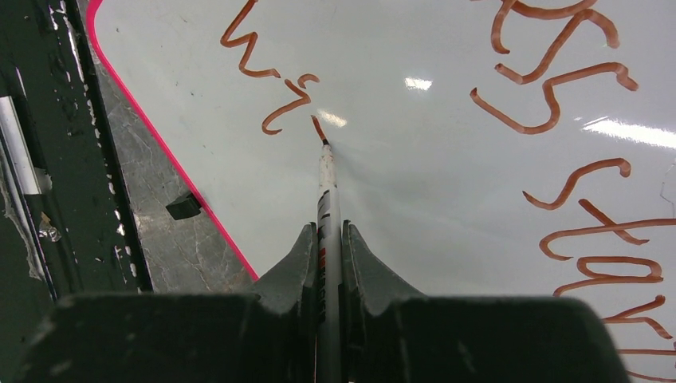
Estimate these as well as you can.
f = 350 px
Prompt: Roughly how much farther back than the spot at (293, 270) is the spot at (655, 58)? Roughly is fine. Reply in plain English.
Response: Around 21 millimetres, I think.

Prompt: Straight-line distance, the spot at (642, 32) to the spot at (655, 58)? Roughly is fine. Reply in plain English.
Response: About 10 millimetres apart.

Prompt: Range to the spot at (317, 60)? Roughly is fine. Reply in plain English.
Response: Approximately 160 millimetres.

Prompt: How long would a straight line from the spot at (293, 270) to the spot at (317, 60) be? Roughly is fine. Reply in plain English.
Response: Looks like 107 millimetres.

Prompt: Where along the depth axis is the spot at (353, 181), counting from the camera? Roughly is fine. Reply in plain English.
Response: It's 184 millimetres away.

